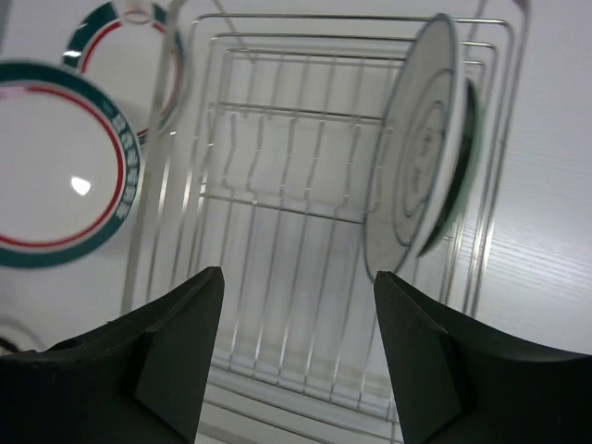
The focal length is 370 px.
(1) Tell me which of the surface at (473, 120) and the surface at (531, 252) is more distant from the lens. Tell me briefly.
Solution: That would be the surface at (531, 252).
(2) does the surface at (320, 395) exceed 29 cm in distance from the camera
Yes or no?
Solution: yes
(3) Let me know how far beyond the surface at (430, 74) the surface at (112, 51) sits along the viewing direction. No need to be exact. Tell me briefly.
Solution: 22 cm farther.
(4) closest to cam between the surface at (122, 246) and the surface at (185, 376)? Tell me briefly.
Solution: The closer one is the surface at (185, 376).
